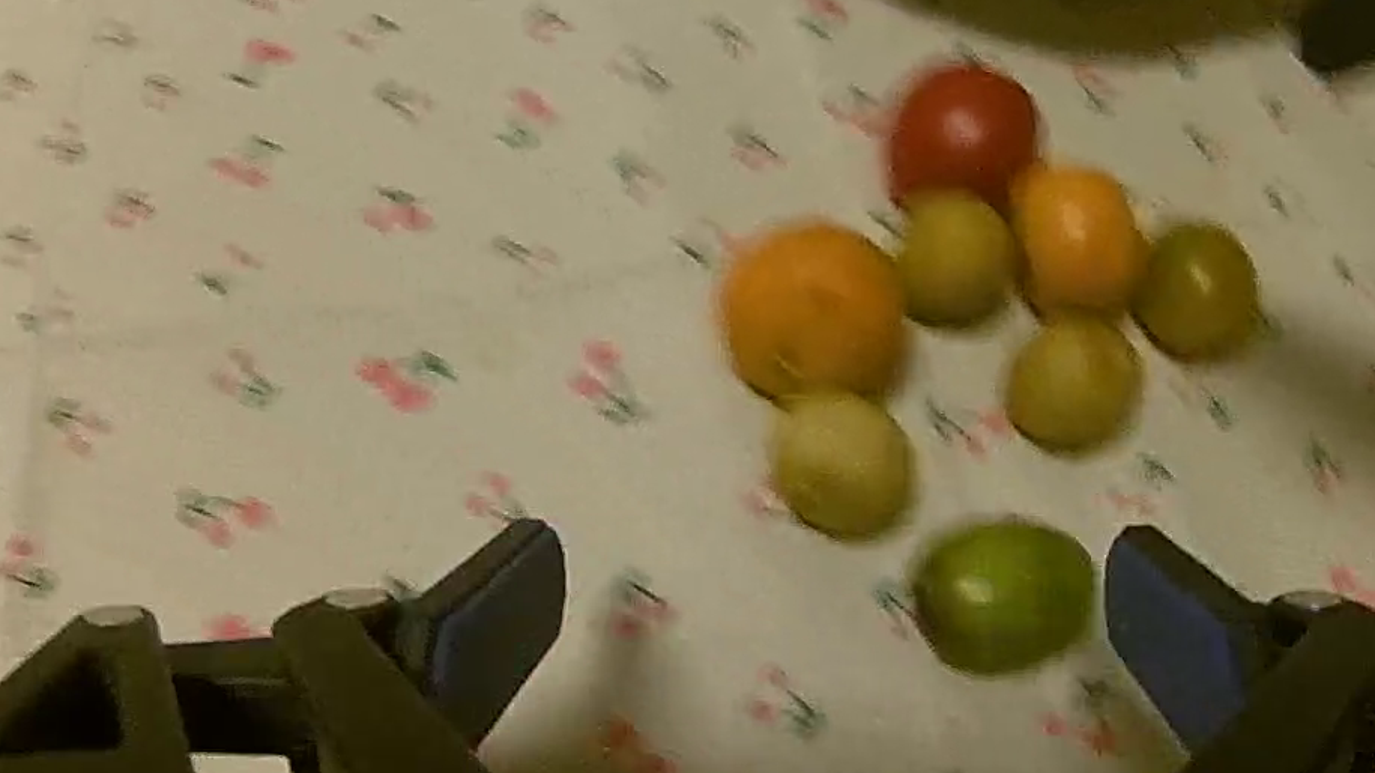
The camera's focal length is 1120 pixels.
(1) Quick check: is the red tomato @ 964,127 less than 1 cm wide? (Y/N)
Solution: N.
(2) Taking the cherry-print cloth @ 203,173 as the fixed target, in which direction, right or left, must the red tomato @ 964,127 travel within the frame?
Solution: Left.
